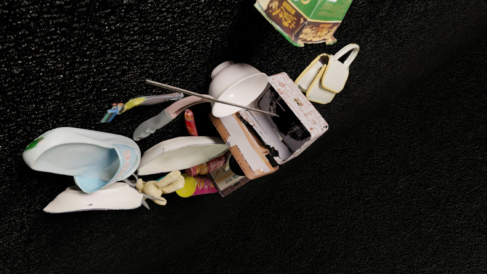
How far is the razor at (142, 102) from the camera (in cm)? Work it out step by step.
Edge pixels: (100, 120), (182, 94)
Real span across the line of sight ≈ 13.7 cm
Apparent span = √((182 - 100)² + (120 - 94)²) = 86 px
Focal length ≈ 350 px
Distance = focal length × real span / apparent span = 350 × 13.7 / 86 = 55.8 cm
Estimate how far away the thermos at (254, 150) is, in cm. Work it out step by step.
Edge pixels: (236, 129), (264, 175)
Real span across the line of sight ≈ 15.6 cm
Apparent span = √((264 - 236)² + (175 - 129)²) = 54 px
Distance = focal length × real span / apparent span = 350 × 15.6 / 54 = 101.1 cm
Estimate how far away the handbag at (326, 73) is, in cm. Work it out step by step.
Edge pixels: (305, 96), (357, 44)
Real span across the line of sight ≈ 19.2 cm
Apparent span = √((357 - 305)² + (96 - 44)²) = 74 px
Distance = focal length × real span / apparent span = 350 × 19.2 / 74 = 90.8 cm
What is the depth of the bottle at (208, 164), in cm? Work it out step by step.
Edge pixels: (185, 171), (229, 153)
Real span across the line of sight ≈ 13.6 cm
Apparent span = √((229 - 185)² + (171 - 153)²) = 48 px
Distance = focal length × real span / apparent span = 350 × 13.6 / 48 = 99.2 cm
